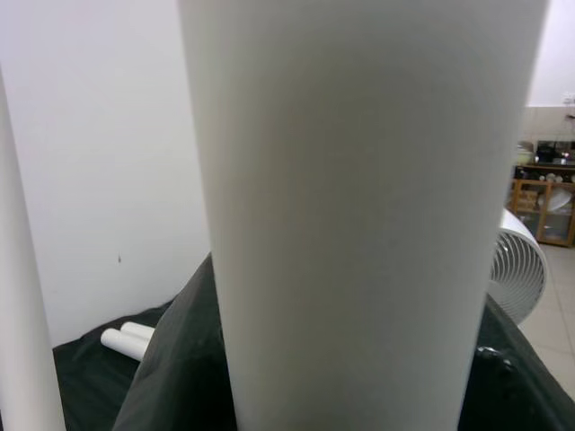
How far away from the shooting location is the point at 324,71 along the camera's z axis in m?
0.05

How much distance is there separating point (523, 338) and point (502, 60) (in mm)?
47

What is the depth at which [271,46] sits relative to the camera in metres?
0.05

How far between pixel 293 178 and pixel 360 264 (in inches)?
0.62

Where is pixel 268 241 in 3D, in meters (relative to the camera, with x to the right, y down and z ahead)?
(-0.004, 0.004, 0.054)

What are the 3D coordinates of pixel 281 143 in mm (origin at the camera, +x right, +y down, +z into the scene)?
(-1, -10, 49)

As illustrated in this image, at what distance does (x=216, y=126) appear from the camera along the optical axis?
55mm

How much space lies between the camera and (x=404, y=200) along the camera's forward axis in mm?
50

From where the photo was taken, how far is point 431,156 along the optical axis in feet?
0.16

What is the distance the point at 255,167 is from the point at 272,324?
0.081ft

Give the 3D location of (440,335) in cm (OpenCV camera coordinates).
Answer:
(2.4, 2.0, 5.9)

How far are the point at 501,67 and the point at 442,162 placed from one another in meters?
0.01

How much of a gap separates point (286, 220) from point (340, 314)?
17 millimetres

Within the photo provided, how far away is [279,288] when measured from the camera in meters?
0.06

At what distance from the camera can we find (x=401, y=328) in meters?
0.06

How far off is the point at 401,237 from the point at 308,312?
0.02 metres

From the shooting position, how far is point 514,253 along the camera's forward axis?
57.0 centimetres

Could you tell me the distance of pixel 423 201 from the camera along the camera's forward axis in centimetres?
5.1
